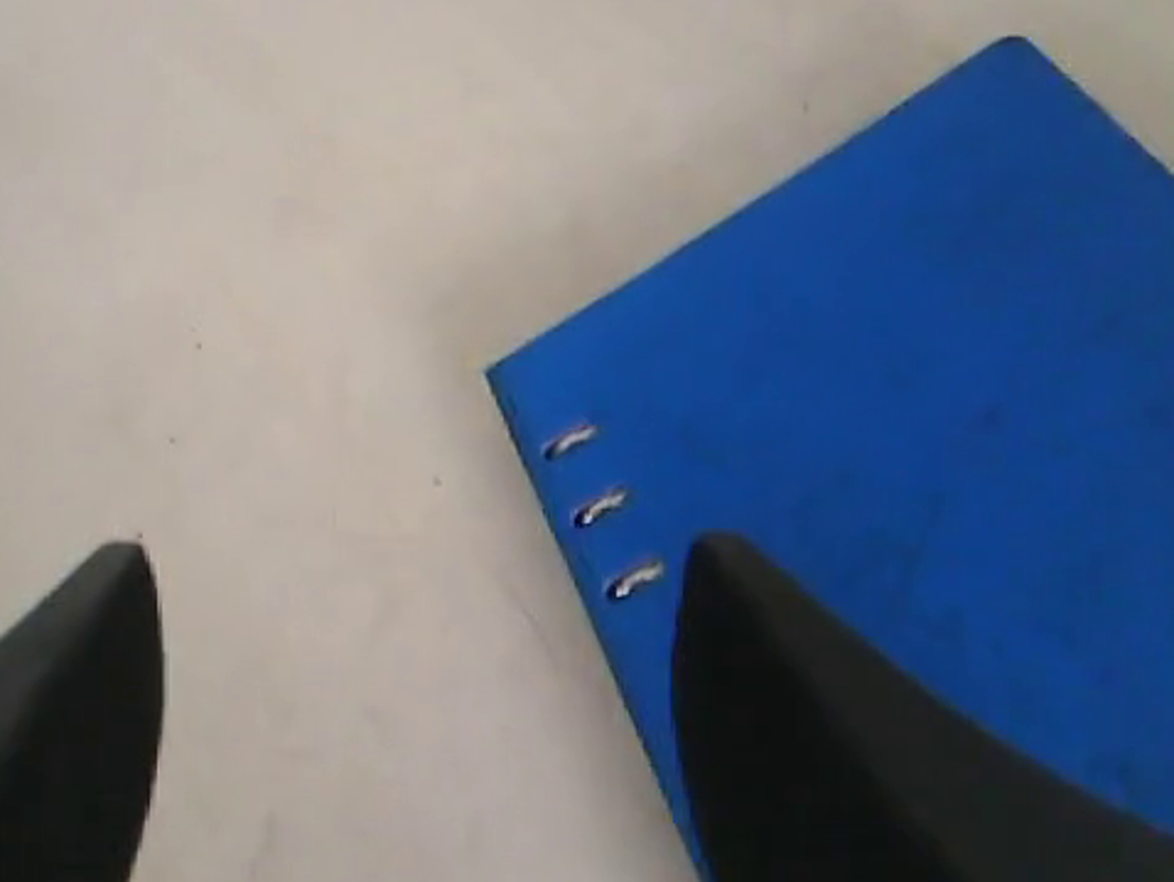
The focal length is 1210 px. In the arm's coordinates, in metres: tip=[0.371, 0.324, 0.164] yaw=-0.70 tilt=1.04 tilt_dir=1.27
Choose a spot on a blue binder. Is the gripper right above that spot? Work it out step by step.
Blue binder: at (917, 374)
Going straight down, the gripper lands at: (877, 857)
Gap right in the image ≈ 0.032 m
Gap up in the image ≈ 0.094 m
Image right, in the arm's axes = (cos(yaw), sin(yaw)) = (cos(-0.70), sin(-0.70)) = (0.765, -0.644)
Image up, in the arm's axes = (-sin(yaw), cos(yaw)) = (0.644, 0.765)
Move = gap right × image right + gap up × image up = 0.032 × (0.765, -0.644) + 0.094 × (0.644, 0.765) = (0.085, 0.051) m
Goal = tip + move = (0.371, 0.324) + (0.085, 0.051) = (0.456, 0.375) m
Distance to move = √(0.085² + 0.051²) = 0.099 m
Lined up (within 0.02 m)? 0.099 ≥ 0.02, so no
